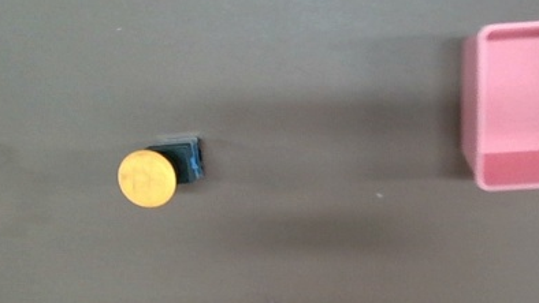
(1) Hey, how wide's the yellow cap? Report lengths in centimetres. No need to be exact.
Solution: 4 centimetres
